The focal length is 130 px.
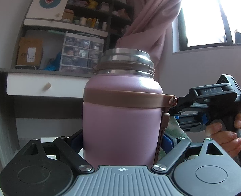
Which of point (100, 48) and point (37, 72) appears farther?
point (100, 48)

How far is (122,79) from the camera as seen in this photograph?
0.081 meters

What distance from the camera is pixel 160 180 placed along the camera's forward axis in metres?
0.048

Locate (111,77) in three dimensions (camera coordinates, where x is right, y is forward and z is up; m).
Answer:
(-0.006, 0.083, 0.013)

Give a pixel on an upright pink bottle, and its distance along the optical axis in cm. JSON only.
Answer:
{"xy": [121, 119], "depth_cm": 7.9}

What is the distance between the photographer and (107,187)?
4.5 centimetres

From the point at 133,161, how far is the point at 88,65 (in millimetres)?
1095

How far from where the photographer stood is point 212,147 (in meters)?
0.069

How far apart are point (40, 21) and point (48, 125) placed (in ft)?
3.447

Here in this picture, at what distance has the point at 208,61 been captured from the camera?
653 mm

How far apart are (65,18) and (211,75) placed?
4.339 feet

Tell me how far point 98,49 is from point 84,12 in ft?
1.695

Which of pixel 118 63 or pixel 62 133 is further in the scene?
pixel 62 133

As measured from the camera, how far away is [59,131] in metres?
1.214

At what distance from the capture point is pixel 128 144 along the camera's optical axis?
0.272 feet

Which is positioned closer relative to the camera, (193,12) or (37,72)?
(37,72)

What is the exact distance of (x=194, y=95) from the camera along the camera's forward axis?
0.131 metres

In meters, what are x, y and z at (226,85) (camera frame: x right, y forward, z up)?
(0.146, 0.127, 0.018)
